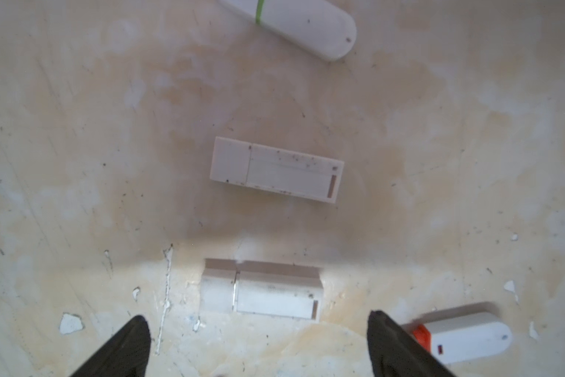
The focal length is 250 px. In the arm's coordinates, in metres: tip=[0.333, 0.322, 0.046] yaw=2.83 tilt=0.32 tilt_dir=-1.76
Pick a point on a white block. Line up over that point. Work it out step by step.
White block: at (247, 164)
Going straight down, the gripper lands at: (260, 293)
Gap right in the image ≈ -0.007 m
Gap up in the image ≈ 0.057 m
Image right, in the arm's axes = (cos(yaw), sin(yaw)) = (cos(2.83), sin(2.83)) = (-0.952, 0.307)
Image up, in the arm's axes = (-sin(yaw), cos(yaw)) = (-0.307, -0.952)
Move = gap right · image right + gap up · image up = -0.007 · (-0.952, 0.307) + 0.057 · (-0.307, -0.952) = (-0.011, -0.056) m
Target = tip + move = (0.333, 0.322) + (-0.011, -0.056) = (0.322, 0.266) m
Length of the move = √((-0.011)² + (-0.056)²) = 0.057 m
Lined up already (within 0.02 m)? 0.057 ≥ 0.02, so no
